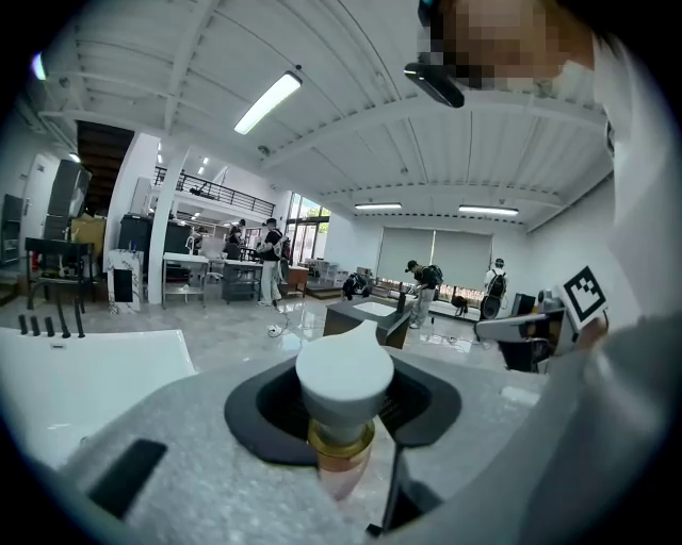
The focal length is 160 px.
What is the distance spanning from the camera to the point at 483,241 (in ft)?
12.43

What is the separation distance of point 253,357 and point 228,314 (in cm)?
120.1

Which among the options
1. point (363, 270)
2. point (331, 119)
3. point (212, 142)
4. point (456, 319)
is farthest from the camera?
point (363, 270)

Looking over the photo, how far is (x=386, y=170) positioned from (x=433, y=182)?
95.5cm

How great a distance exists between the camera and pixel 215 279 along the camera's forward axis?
2.84 m

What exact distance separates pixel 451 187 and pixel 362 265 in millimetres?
3698

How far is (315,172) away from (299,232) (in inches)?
125.45

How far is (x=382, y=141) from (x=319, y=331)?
3.00 metres

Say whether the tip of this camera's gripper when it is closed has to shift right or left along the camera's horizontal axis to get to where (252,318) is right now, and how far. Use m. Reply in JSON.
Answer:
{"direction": "left", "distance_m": 1.411}

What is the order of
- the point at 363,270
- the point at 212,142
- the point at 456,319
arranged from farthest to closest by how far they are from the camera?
the point at 363,270 → the point at 456,319 → the point at 212,142

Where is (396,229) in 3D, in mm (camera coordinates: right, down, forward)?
(1858, -1282, 5123)

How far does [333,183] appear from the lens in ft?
11.86

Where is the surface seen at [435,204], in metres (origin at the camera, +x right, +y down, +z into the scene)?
(2.437, -1.632, 3.671)

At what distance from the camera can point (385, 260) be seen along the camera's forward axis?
5395 mm

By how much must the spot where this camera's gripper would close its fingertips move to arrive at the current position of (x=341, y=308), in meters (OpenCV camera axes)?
(-0.005, 0.251, 1.074)

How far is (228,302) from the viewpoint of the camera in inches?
103.80

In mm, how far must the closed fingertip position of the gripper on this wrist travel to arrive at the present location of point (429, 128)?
2498

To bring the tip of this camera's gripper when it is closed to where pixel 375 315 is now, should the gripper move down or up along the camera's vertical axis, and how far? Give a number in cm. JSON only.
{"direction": "down", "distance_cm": 29.3}

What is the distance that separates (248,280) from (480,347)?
4.74m

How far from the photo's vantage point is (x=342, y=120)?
5.302 feet

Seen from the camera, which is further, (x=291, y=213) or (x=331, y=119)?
(x=291, y=213)

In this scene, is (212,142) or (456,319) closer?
(212,142)

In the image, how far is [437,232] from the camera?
14.842 ft

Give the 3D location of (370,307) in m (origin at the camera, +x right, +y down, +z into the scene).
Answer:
(0.253, 0.342, 1.359)

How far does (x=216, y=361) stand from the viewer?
3.817 feet

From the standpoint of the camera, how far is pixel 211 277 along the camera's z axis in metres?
2.87

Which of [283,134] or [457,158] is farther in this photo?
[283,134]
